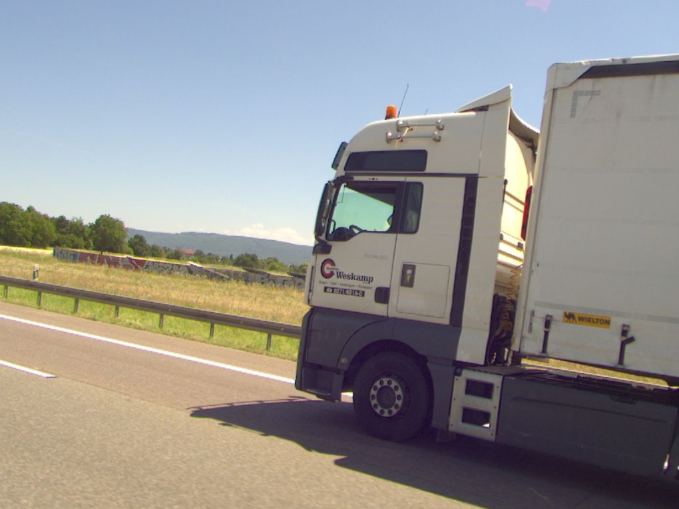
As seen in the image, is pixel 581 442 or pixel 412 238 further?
pixel 412 238

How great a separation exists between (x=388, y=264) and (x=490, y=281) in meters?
1.25

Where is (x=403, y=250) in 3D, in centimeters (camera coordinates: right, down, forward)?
(73, -4, 746)

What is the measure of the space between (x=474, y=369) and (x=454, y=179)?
2.01m

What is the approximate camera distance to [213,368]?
38.9 feet

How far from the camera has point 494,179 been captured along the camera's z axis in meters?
6.96

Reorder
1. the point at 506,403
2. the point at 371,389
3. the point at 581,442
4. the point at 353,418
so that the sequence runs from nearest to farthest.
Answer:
the point at 581,442, the point at 506,403, the point at 371,389, the point at 353,418

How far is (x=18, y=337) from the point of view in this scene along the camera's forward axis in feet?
42.0

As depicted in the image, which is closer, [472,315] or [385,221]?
[472,315]

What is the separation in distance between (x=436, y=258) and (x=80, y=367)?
585 cm

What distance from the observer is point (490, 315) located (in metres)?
6.79

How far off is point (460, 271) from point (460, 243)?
0.95 ft

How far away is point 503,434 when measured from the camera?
21.3 ft

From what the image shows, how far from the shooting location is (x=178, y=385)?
955 centimetres

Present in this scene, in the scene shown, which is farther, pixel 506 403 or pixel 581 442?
pixel 506 403

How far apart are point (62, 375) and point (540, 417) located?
20.7 feet

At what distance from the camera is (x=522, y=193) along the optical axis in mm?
6795

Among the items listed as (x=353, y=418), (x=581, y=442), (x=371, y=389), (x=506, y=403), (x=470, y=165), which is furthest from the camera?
(x=353, y=418)

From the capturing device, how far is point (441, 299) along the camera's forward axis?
7.09 meters

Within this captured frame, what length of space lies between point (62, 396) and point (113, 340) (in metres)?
7.08

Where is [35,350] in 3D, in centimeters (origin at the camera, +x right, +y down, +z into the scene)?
(-510, 157, 1127)

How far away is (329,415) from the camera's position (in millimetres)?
8550

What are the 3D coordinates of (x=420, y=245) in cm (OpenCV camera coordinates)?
(92, -9, 735)
